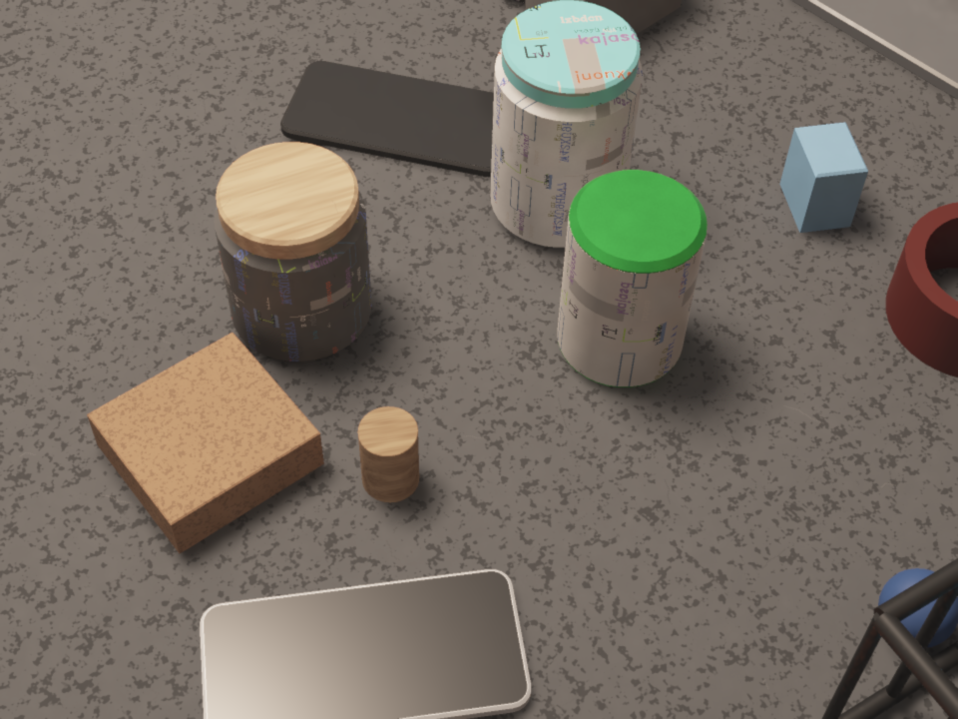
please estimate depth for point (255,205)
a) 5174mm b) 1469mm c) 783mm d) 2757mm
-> c
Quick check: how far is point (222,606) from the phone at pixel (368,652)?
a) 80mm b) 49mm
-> a
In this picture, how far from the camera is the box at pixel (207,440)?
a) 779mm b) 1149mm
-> a
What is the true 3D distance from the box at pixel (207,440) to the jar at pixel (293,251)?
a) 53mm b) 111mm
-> b
